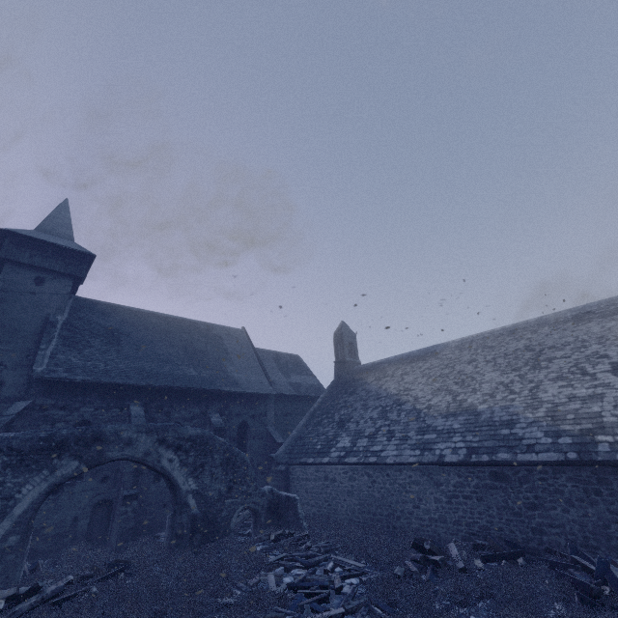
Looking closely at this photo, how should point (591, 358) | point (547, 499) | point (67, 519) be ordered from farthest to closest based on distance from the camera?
point (67, 519)
point (591, 358)
point (547, 499)

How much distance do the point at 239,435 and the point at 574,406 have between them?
1715cm

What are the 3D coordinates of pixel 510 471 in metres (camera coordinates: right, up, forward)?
(6.66, -5.38, 10.22)

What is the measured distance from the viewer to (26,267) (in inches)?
682

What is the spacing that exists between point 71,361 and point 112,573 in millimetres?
9954

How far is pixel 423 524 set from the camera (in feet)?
38.9

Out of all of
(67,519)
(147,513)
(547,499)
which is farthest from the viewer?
(147,513)

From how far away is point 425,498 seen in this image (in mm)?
12031

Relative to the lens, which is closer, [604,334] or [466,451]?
[466,451]

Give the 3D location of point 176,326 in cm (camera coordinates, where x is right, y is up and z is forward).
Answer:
(-976, -131, 2270)

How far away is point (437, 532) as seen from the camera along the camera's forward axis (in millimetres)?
11430

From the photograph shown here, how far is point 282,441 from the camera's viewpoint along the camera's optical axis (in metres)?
20.1

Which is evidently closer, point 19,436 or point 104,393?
point 19,436

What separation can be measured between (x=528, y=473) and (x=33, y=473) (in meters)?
16.1

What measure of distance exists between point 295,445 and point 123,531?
9366mm

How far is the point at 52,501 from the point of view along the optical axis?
42.9ft

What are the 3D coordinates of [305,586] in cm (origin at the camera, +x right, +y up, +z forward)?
(-9, -757, 842)

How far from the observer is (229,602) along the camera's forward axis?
7.79m

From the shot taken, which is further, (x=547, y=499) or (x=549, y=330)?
(x=549, y=330)

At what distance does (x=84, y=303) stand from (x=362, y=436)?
18.8m

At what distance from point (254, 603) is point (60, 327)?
55.1ft

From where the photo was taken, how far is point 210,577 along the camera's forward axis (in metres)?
9.00

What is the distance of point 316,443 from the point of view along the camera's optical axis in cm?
1798
